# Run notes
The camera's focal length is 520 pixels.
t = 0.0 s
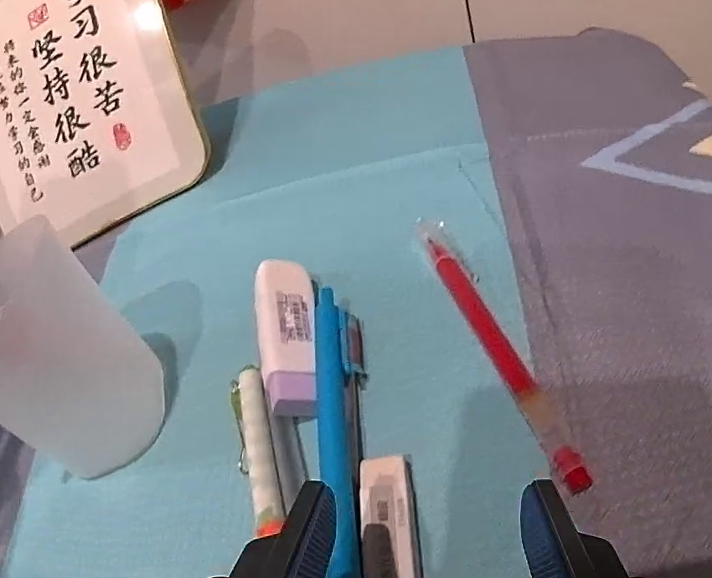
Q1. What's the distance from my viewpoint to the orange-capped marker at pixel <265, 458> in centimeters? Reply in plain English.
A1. About 17.6 centimetres from the camera.

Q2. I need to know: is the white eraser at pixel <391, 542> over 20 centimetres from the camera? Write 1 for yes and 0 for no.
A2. 0

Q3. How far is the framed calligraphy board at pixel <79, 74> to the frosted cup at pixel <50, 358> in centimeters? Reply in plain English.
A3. About 25.7 centimetres.

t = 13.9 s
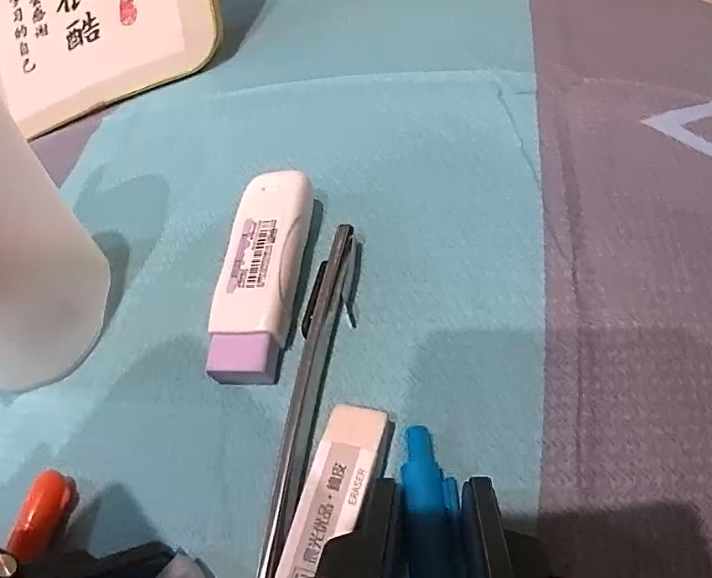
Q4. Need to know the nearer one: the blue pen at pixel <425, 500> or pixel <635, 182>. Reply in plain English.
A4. The blue pen at pixel <425, 500> is closer.

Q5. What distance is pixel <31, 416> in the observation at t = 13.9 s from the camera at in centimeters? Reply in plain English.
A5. Looks like 16.5 centimetres.

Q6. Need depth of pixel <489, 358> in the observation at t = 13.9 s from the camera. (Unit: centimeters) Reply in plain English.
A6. That's 14.1 centimetres.

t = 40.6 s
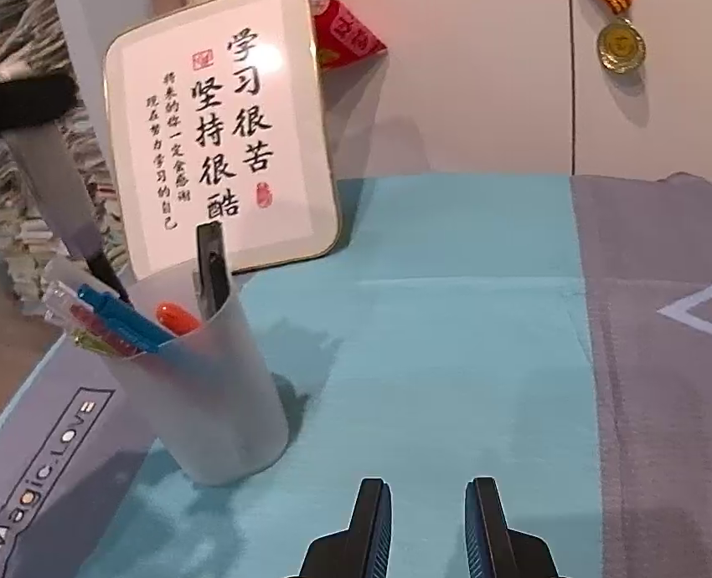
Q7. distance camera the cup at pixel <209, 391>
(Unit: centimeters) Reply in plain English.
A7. About 21.3 centimetres.

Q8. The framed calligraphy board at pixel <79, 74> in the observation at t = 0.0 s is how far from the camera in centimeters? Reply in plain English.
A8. 31.8 centimetres from the camera.

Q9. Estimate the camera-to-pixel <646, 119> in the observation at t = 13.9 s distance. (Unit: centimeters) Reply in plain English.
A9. Approximately 19.5 centimetres.

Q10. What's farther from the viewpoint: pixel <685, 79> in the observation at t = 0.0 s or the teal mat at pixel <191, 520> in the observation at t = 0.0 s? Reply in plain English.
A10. Pixel <685, 79> in the observation at t = 0.0 s, by depth.

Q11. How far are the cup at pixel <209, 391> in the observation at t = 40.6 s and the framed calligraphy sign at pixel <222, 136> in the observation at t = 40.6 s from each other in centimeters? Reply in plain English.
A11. I get 25.6 centimetres.

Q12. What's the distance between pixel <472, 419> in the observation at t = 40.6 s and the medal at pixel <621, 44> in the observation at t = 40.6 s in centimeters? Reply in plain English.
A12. It comes to 47.5 centimetres.

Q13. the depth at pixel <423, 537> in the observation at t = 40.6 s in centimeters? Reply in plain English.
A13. That's 20.3 centimetres.

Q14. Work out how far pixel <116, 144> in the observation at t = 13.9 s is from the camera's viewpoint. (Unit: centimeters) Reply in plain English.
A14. Roughly 26.8 centimetres from the viewpoint.

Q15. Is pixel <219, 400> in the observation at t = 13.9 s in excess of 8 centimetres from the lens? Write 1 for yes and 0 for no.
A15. 1

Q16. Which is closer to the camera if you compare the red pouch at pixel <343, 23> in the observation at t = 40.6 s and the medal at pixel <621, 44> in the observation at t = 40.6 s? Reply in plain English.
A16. The closer one is the medal.

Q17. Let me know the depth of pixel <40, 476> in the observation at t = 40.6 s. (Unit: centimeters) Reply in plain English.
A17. Depth: 28.0 centimetres.

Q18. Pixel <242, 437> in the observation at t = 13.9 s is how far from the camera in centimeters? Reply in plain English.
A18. Estimated at 14.2 centimetres.

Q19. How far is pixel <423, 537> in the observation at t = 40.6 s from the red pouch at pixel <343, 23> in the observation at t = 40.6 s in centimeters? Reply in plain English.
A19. Roughly 56.0 centimetres.

